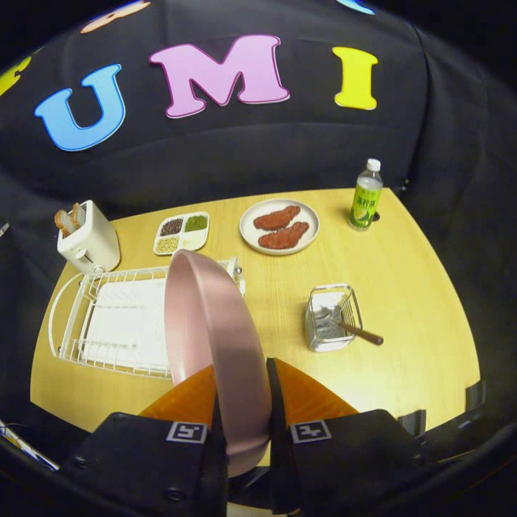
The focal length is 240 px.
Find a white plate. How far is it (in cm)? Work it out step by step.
Pixel: (272, 205)
Edges: (239, 226), (319, 226)
Span in the image = 319 - 239 = 80 px
Real span ≈ 20.4 cm
Distance = focal length · real span / span in the image = 240 · 20.4 / 80 = 61.2 cm
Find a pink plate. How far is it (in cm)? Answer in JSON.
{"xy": [208, 299], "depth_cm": 10.5}
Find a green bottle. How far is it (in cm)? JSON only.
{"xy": [368, 189], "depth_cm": 44.5}
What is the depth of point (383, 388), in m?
0.317
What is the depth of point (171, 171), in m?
0.669
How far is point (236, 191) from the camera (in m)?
0.780
